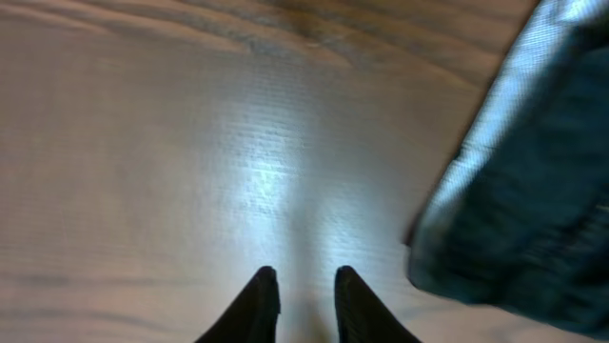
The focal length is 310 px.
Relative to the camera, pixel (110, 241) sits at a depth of 0.236 m.
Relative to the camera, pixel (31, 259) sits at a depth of 0.242 m.
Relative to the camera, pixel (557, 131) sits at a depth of 0.207 m.
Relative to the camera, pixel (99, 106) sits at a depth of 0.191 m.
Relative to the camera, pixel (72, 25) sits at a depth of 0.172 m.
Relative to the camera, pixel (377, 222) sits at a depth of 0.235 m.
